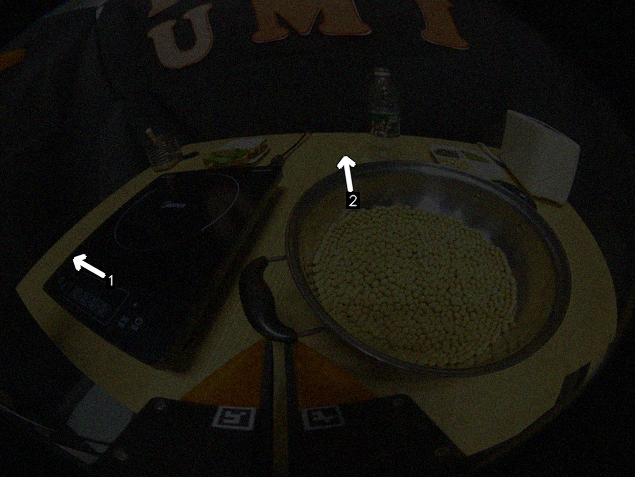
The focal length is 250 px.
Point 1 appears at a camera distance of 208 mm.
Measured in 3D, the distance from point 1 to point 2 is 531 mm.
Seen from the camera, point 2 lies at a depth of 491 mm.
